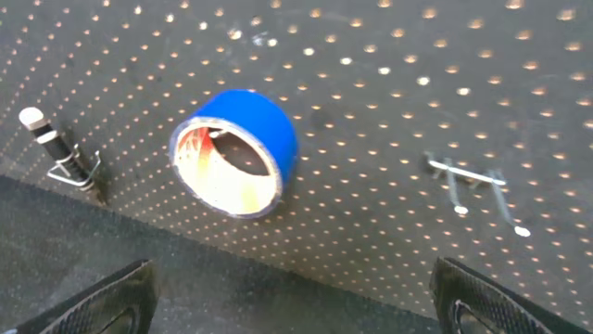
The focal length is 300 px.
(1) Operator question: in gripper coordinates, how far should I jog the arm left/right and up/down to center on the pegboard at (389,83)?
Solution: right 61 mm, then up 28 mm
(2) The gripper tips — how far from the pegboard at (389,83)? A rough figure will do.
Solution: 150 mm
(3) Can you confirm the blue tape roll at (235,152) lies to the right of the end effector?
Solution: no
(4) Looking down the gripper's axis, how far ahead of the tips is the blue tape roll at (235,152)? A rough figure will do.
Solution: 182 mm
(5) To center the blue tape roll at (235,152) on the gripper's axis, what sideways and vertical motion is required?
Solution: left 59 mm, then down 46 mm
